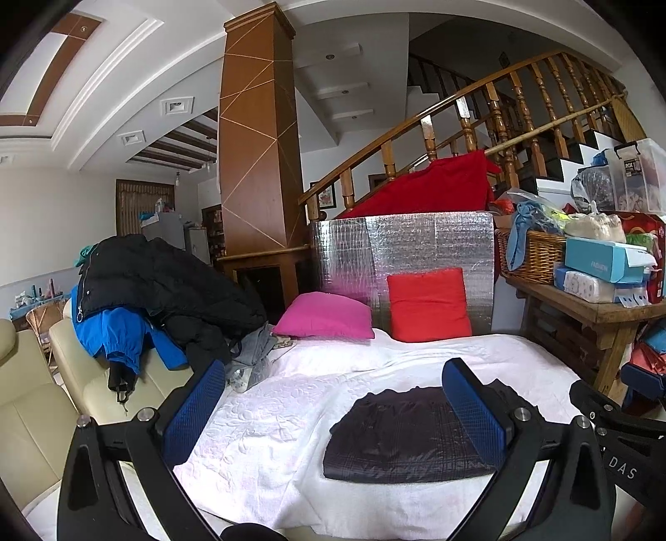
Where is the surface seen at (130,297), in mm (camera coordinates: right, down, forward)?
(-578, 31, 563)

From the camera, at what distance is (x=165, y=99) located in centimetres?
177.6

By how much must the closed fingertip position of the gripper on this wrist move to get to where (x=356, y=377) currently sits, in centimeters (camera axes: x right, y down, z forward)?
(8.7, 28.3, 72.2)

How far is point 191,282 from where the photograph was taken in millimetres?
777

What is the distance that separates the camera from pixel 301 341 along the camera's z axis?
103.3 centimetres

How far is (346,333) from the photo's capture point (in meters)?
0.960

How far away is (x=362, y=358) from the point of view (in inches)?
36.99

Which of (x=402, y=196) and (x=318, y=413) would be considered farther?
(x=402, y=196)

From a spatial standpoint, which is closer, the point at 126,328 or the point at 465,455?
the point at 465,455

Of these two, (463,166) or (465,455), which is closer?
(465,455)

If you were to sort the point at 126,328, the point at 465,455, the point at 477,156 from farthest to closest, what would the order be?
the point at 477,156, the point at 126,328, the point at 465,455

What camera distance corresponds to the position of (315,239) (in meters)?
1.393

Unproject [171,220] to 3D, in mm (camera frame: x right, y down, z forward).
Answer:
(-2823, -1167, 3743)

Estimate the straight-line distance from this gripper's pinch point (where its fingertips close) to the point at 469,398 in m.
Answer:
0.073

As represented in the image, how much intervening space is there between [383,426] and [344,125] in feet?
15.443

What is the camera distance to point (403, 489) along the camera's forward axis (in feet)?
1.227

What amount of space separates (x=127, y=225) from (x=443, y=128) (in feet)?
18.207

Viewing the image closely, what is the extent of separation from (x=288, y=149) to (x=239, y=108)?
1.319ft

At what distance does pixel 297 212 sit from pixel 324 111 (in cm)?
305.2

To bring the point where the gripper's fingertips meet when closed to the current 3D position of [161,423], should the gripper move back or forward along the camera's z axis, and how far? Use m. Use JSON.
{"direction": "back", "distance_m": 0.069}

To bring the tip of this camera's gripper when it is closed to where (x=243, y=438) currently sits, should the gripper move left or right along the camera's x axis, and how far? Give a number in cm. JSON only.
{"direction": "left", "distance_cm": 23.8}

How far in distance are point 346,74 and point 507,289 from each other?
9.988 ft

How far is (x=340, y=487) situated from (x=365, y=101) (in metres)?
4.267

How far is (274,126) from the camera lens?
1.121 meters

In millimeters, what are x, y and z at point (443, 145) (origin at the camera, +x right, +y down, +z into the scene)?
(1156, -1467, 2185)

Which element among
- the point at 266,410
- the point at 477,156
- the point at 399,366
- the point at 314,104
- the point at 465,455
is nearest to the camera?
the point at 465,455

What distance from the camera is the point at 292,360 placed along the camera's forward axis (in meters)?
0.980
